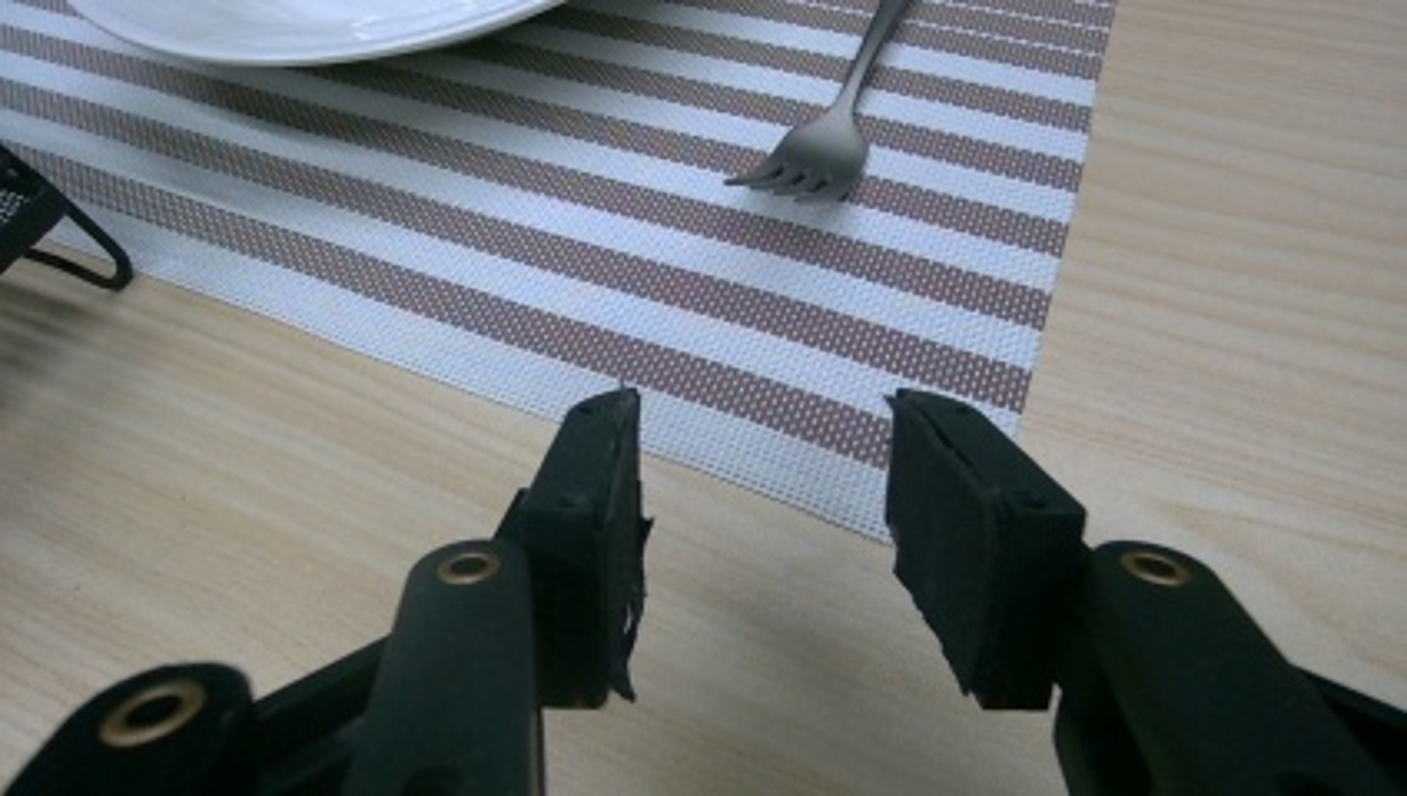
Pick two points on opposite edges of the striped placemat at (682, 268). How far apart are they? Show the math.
Real size ≈ 23.4 cm
Edge pixels: (141, 268), (1056, 268)
Size in pixels = 1056 - 141 = 915 px
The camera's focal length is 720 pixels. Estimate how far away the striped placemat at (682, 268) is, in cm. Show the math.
Distance = focal length · real size / size in pixels = 720 · 23.4 / 915 = 18.4 cm
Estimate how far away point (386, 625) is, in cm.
13.9
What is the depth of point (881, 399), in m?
0.16
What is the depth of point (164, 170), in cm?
21.0
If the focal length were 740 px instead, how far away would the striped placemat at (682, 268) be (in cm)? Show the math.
Distance = focal length · real size / size in pixels = 740 · 23.4 / 915 = 18.9 cm
